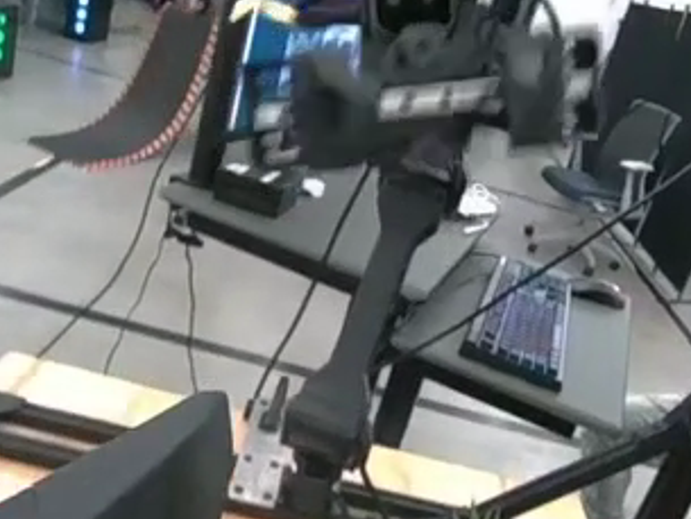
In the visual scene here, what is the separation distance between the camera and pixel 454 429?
2.465 m

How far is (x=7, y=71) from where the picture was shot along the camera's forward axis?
4.913 meters

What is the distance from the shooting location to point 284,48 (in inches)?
44.48

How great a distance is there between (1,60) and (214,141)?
168.85 inches

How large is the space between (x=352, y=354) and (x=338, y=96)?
424 mm

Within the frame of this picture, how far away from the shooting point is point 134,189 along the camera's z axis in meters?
3.794

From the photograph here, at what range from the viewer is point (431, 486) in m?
0.865

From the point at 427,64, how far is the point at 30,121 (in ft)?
14.468

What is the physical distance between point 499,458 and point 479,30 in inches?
85.91

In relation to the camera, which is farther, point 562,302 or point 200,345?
point 200,345

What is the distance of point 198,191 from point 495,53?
2.902 feet

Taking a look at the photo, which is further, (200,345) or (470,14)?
(200,345)

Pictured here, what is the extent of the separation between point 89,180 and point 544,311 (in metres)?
3.008

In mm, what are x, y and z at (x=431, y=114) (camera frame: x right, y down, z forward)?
(45, -74, 378)

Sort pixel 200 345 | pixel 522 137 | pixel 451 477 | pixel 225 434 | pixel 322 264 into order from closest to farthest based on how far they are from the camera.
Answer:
pixel 225 434 < pixel 522 137 < pixel 451 477 < pixel 322 264 < pixel 200 345

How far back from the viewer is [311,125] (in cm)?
36.6

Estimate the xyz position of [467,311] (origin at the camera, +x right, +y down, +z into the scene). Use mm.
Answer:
(207, 88, 1222)

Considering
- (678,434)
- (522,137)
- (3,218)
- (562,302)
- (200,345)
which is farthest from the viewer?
(3,218)

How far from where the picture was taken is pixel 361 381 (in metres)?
0.735

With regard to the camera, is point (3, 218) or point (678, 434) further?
point (3, 218)

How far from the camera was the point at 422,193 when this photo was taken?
746mm

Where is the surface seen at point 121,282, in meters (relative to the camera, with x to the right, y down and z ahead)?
(-0.862, 0.090, 2.892)

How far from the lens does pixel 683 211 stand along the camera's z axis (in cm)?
387.7
